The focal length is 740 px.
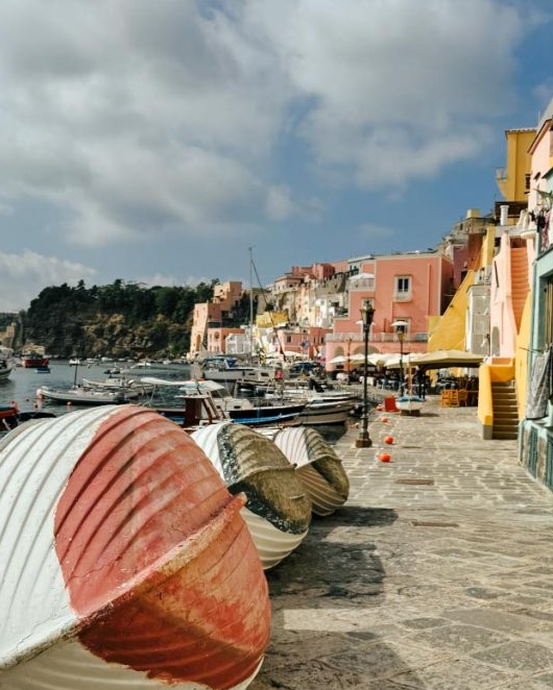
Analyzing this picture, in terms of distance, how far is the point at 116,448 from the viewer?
10.4 feet

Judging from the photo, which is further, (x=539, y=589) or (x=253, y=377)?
(x=253, y=377)

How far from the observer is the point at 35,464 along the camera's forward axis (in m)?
3.07

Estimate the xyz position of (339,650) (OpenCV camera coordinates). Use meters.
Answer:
(0.40, 1.93, 4.58)

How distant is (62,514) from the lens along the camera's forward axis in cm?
282

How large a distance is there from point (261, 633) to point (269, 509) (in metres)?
2.77

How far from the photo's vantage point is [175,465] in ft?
10.7

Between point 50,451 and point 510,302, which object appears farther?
point 510,302

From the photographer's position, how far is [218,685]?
9.58ft

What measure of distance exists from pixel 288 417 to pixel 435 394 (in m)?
15.1

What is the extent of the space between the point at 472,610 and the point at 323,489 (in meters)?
3.66

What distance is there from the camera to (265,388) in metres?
39.7

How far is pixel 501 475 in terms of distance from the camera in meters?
13.8

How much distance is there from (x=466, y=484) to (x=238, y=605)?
418 inches

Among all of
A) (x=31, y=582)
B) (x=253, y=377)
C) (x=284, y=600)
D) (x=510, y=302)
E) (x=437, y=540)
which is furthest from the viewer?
(x=253, y=377)

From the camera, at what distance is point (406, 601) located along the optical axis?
5.69 m

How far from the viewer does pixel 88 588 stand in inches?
98.8

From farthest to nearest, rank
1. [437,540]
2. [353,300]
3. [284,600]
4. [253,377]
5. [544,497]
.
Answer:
[353,300] > [253,377] > [544,497] > [437,540] > [284,600]

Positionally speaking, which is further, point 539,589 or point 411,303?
point 411,303

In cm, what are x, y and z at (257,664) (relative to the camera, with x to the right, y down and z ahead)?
(-9, 147, 332)

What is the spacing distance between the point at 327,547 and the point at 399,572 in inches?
46.2

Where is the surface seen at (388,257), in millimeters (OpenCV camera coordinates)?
(8270, -6389, 55262)

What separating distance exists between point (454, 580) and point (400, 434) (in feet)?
50.8
